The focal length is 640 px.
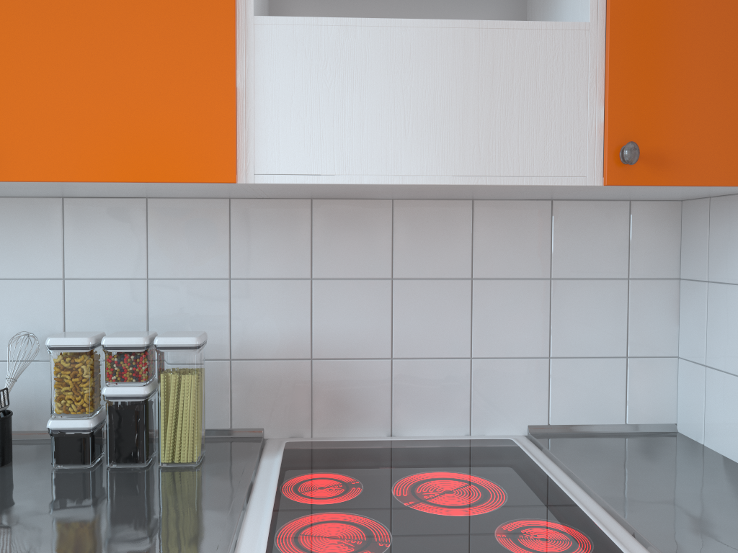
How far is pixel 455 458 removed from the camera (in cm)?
133

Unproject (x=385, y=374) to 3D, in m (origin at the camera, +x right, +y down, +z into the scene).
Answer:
(0.08, 0.24, 1.49)

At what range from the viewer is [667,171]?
114 cm

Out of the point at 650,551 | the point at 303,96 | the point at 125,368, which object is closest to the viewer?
the point at 650,551

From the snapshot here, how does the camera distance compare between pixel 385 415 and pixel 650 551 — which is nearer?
pixel 650 551

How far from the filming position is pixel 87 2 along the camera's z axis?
108 centimetres

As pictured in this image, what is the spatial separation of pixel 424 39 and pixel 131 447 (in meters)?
0.95

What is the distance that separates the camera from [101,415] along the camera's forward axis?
130 cm

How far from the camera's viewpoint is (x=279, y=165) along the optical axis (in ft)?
3.66

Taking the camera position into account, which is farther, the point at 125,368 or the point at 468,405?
the point at 468,405

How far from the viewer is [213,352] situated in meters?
1.47

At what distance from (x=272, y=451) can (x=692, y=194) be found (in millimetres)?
1035

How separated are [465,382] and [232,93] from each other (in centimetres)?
84

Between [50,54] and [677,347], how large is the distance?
4.81ft

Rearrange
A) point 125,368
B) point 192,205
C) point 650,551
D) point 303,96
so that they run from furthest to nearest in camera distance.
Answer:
point 192,205, point 125,368, point 303,96, point 650,551

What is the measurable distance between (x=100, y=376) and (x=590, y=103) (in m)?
1.08

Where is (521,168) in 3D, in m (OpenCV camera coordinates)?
(0.30, -0.18, 1.13)

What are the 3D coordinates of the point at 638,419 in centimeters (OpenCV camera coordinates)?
(69, 36, 152)

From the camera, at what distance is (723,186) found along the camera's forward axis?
116 cm

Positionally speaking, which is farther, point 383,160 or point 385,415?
point 385,415

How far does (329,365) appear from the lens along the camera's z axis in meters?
1.48

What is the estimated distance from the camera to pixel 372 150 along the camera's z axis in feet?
3.68

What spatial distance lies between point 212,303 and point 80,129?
0.51 m
